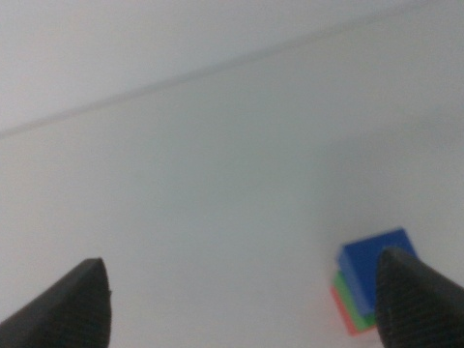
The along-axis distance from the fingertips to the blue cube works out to 183 mm.
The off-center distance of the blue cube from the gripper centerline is 88 mm right.
